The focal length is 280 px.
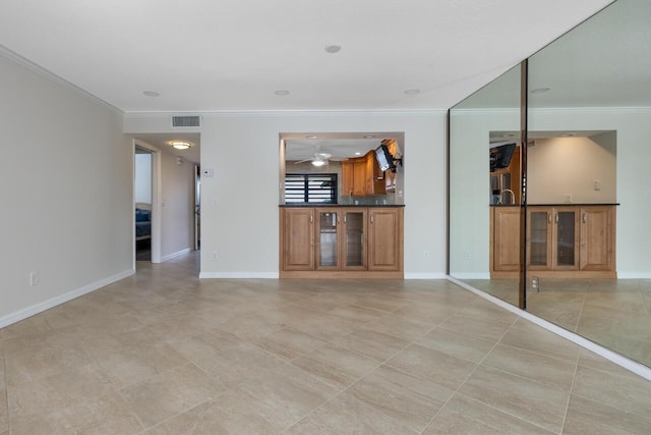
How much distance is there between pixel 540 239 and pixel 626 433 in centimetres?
275

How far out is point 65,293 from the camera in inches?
119

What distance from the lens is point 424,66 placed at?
107 inches

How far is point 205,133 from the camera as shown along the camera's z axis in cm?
400

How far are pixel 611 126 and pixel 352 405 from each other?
4.41 m

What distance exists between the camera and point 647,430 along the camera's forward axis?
124 centimetres

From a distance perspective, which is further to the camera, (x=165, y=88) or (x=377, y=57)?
(x=165, y=88)

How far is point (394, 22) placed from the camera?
2.08m

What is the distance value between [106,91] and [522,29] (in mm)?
4216

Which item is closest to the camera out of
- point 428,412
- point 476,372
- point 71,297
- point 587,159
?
point 428,412

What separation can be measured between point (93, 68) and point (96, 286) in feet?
8.22

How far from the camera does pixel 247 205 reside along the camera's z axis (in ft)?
13.2

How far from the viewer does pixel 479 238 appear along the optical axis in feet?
12.2

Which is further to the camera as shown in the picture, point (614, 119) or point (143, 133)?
point (143, 133)

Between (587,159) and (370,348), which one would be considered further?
(587,159)

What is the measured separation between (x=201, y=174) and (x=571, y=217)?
5026 mm

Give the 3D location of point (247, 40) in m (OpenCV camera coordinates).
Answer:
(-0.63, -1.44, 2.28)

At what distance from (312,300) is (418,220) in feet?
6.36

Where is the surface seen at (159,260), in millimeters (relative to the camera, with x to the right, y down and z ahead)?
(-3138, 806, 5266)

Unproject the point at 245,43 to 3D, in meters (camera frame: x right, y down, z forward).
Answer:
(-0.66, -1.45, 2.32)

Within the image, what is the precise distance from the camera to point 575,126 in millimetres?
3727

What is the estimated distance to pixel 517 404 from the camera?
4.58ft

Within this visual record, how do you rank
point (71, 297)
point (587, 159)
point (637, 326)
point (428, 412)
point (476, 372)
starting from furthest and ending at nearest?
1. point (587, 159)
2. point (71, 297)
3. point (637, 326)
4. point (476, 372)
5. point (428, 412)
